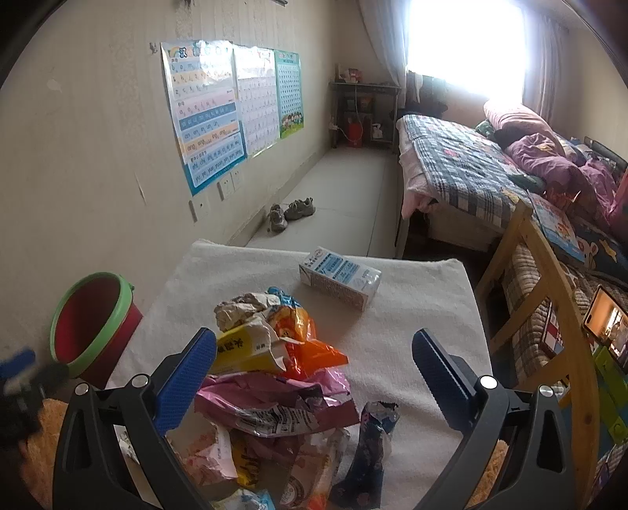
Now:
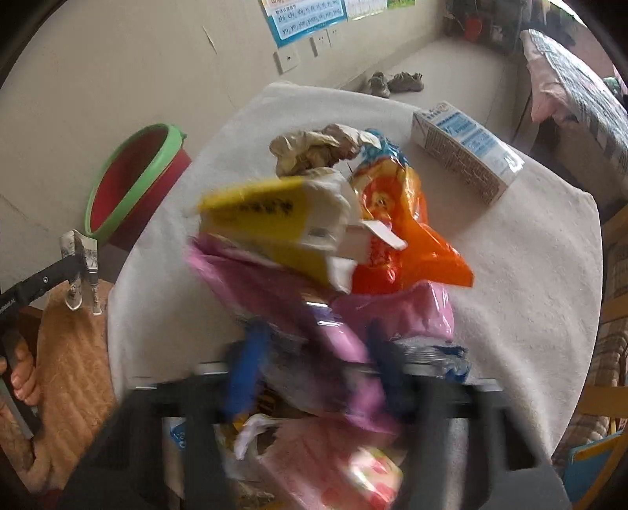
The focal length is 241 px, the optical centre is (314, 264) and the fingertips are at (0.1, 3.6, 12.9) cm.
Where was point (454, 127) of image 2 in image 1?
[327, 267]
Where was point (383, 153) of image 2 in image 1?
[281, 304]
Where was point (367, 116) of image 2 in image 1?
[269, 269]
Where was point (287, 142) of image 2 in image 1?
[227, 315]
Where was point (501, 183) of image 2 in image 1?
[364, 295]
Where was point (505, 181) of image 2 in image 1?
[366, 293]
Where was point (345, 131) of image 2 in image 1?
[259, 300]
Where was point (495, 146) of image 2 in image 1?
[357, 270]
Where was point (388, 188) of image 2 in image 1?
[287, 324]
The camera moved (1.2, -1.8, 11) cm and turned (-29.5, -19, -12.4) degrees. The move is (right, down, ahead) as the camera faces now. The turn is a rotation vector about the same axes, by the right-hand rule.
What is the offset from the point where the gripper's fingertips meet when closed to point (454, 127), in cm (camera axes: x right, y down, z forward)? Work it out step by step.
Same point in image 1: (327, 267)
Lens distortion: too large to triangulate
Depth ≈ 16.6 cm
Right of the camera ≈ 12.7 cm
Down from the camera ≈ -12.5 cm
Offset = (right, down, depth) - fingertips = (12.7, -12.5, 16.6) - (0.1, 3.6, 12.9) = (12.6, -16.1, 3.7) cm
If I closed now, would that point be between the fingertips? no
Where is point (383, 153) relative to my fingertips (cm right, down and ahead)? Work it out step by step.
Same point in image 1: (281, 304)
Lens distortion: too large to triangulate
Depth ≈ 14.9 cm
Right of the camera ≈ 4.7 cm
Down from the camera ≈ -7.6 cm
Offset = (right, down, depth) - fingertips = (4.7, -7.6, 14.9) - (0.1, 3.6, 12.9) = (4.6, -11.2, 2.0) cm
If I closed now, would that point be between the fingertips? no
